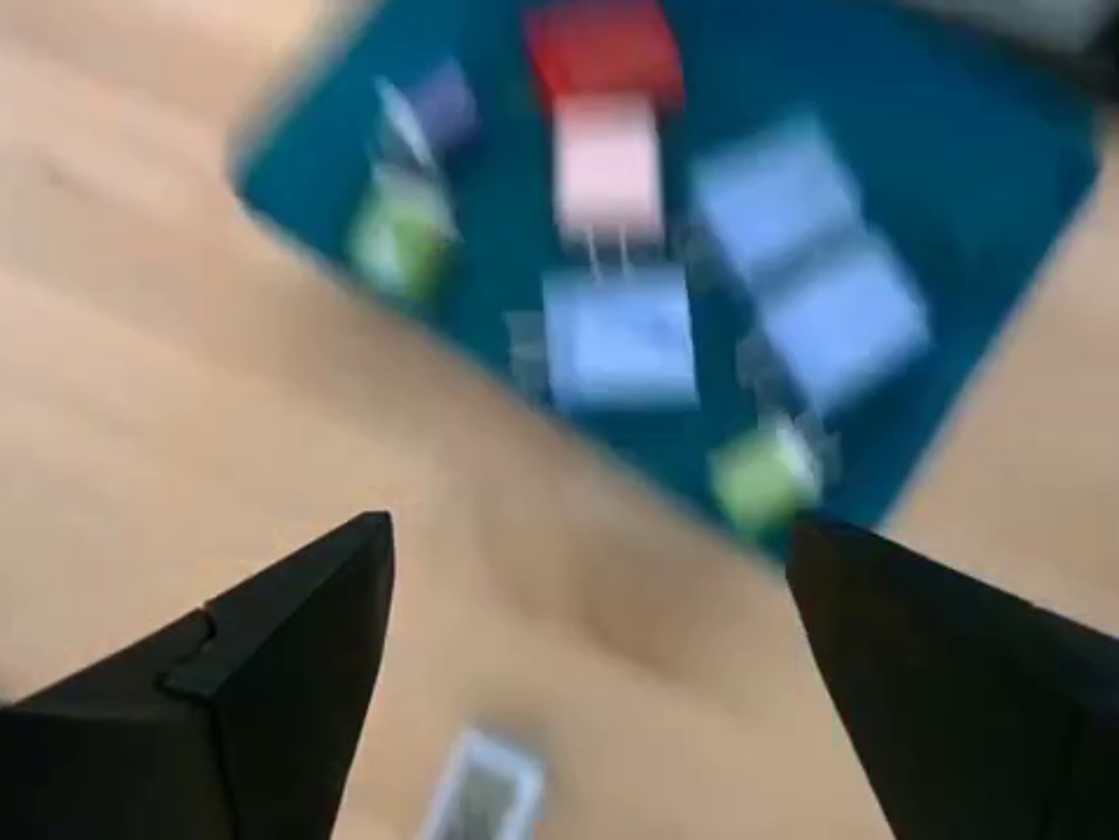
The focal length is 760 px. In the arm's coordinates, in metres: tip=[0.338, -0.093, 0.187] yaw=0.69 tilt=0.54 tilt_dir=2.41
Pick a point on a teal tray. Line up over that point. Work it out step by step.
Teal tray: pixel (966, 138)
Spot straight below the gripper: (600, 544)
Gap right in the picture ≈ 0.149 m
Gap up in the picture ≈ 0.161 m
Picture right, in the arm's axes = (cos(yaw), sin(yaw)) = (cos(0.69), sin(0.69)) = (0.771, 0.637)
Picture up, in the arm's axes = (-sin(yaw), cos(yaw)) = (-0.637, 0.771)
Move = gap right × picture right + gap up × picture up = 0.149 × (0.771, 0.637) + 0.161 × (-0.637, 0.771) = (0.012, 0.219) m
Goal = tip + move = (0.338, -0.093) + (0.012, 0.219) = (0.350, 0.126) m
Length of the move = √(0.012² + 0.219²) = 0.219 m
Lined up already (within 0.02 m)? 0.219 ≥ 0.02, so no
